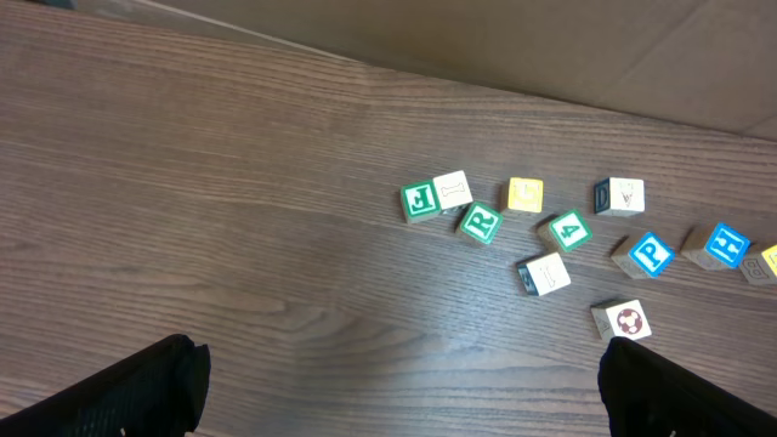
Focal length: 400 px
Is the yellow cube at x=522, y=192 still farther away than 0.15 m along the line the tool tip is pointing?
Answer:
Yep
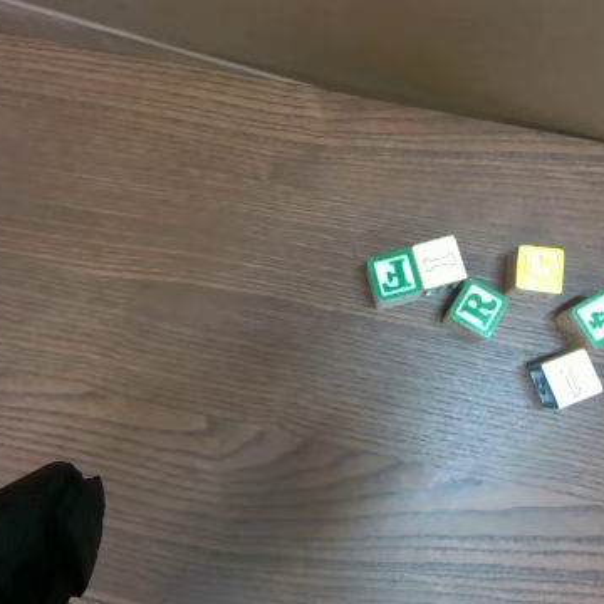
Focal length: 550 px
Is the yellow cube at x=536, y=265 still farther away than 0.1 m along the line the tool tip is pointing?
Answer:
Yep
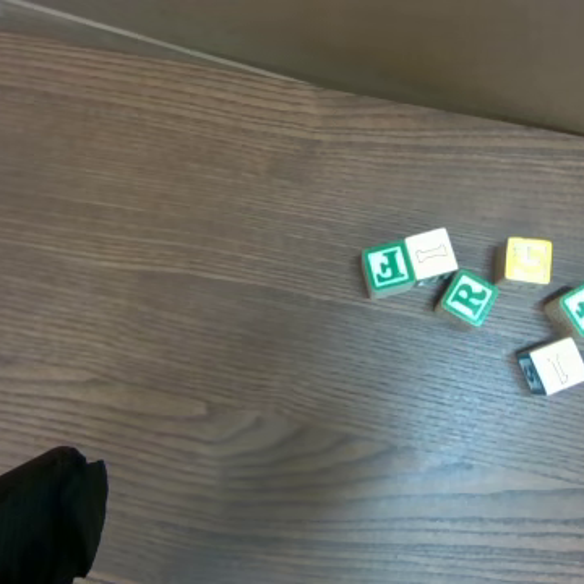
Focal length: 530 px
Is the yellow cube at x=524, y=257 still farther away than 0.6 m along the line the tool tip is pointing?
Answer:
Nope
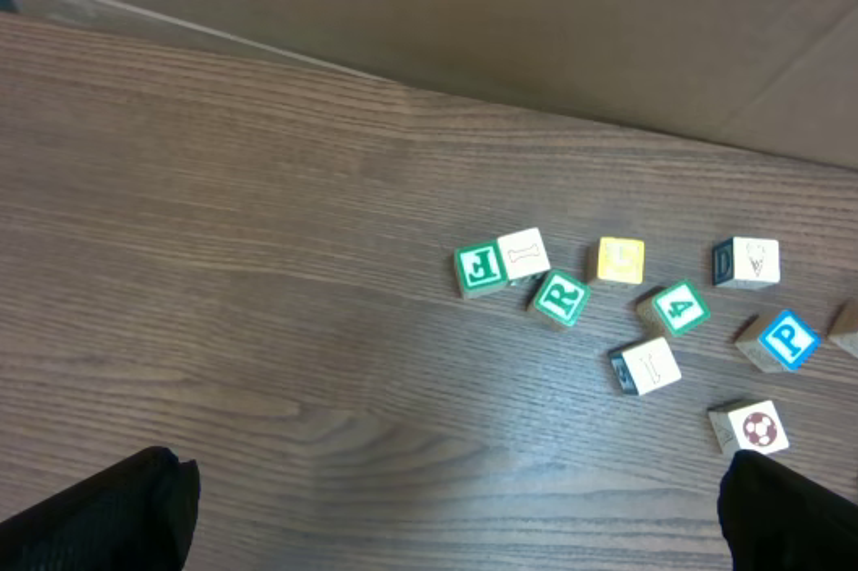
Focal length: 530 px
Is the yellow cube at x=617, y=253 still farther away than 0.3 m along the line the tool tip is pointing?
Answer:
Nope
